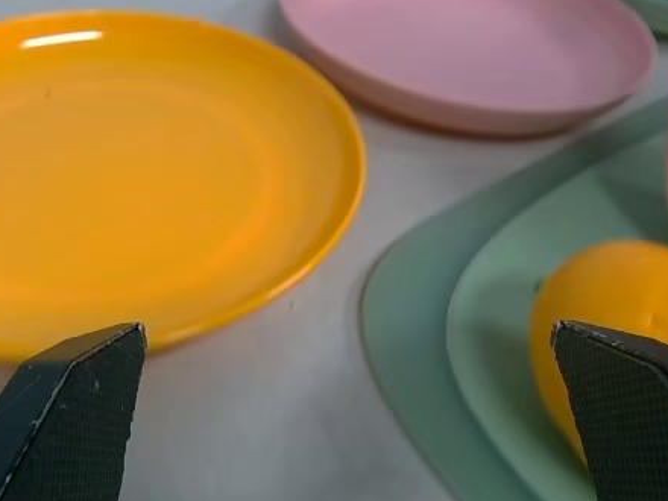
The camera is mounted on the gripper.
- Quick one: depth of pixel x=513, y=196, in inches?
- 9.6 inches
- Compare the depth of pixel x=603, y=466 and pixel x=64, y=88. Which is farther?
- Pixel x=64, y=88
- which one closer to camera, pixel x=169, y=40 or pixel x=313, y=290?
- Pixel x=313, y=290
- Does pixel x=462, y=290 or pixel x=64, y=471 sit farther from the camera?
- Pixel x=462, y=290
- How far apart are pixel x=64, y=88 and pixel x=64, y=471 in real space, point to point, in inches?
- 9.0 inches
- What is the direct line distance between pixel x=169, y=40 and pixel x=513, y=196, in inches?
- 6.9 inches
